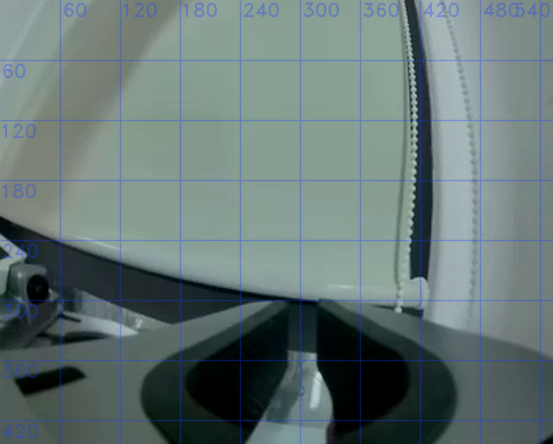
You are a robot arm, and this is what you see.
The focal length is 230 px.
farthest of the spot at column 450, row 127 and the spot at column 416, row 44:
The spot at column 416, row 44.
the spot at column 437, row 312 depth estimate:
171 mm.
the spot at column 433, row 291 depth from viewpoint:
182 mm.
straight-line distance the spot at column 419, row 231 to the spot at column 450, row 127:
99 mm.
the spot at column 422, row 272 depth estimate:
193 mm.
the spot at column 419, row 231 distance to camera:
194 mm.
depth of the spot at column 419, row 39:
188 mm.
